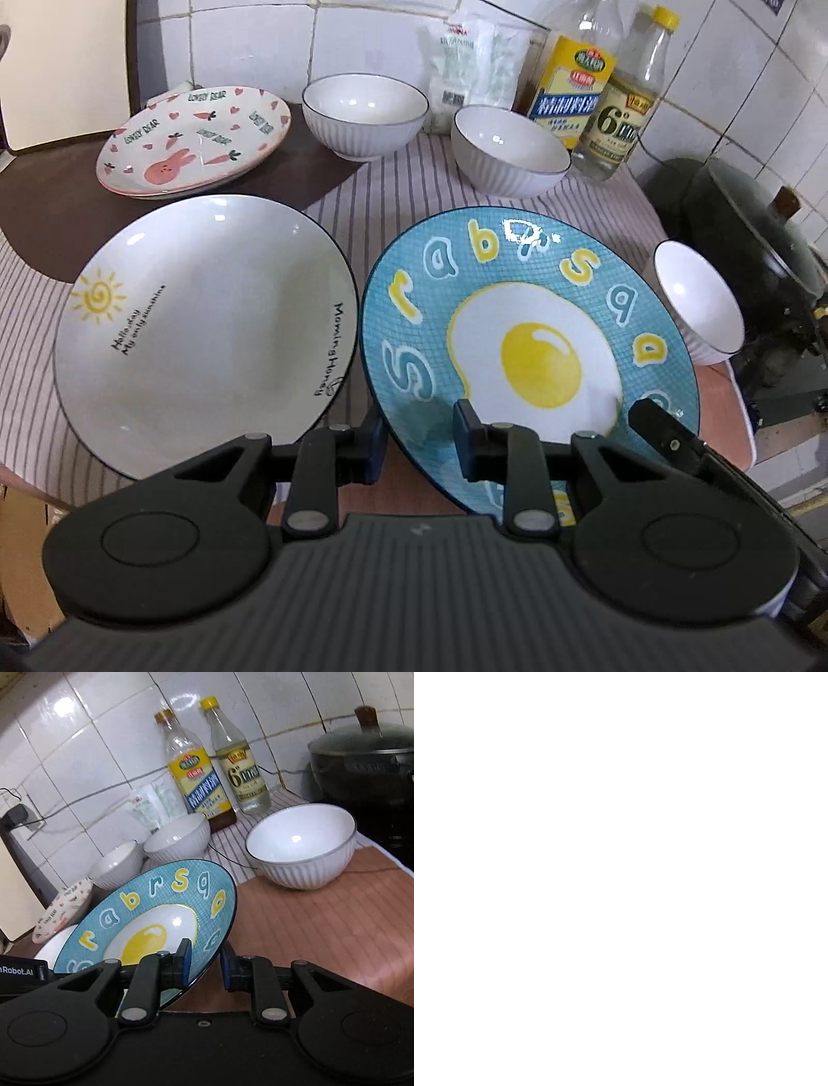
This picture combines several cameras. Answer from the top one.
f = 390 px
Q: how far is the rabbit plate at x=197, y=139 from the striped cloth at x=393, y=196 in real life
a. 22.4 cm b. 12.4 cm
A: a
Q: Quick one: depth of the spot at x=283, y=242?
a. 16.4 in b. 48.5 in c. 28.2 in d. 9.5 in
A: d
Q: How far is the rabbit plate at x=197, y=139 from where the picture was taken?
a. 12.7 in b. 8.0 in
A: a
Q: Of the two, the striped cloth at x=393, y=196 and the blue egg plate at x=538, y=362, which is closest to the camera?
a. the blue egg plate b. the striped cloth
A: a
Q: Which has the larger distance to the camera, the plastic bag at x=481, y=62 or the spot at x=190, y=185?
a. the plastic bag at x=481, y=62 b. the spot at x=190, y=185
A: a
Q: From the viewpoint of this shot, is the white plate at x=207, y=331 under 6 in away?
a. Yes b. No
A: b
